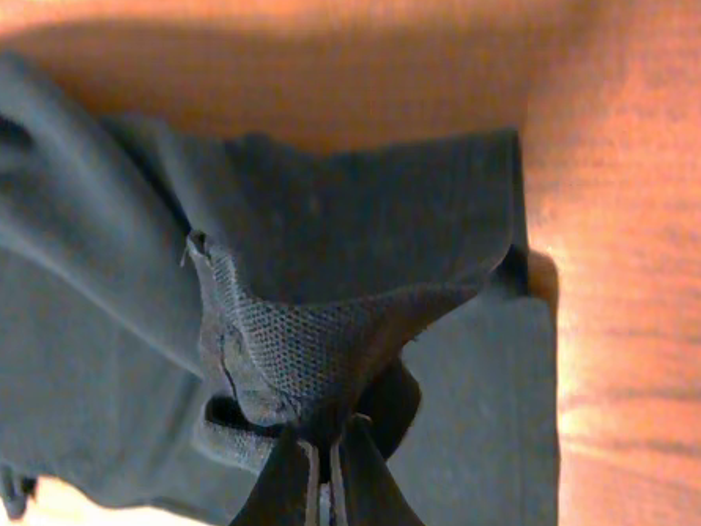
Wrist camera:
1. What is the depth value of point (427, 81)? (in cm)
The depth is 21.7 cm.
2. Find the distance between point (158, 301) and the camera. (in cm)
It's 28.0 cm away.
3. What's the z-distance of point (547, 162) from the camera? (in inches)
About 8.2 in from the camera.
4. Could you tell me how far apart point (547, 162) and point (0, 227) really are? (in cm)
It comes to 31.2 cm.
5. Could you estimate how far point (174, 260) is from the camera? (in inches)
That's 10.7 in.
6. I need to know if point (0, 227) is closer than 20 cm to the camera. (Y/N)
N
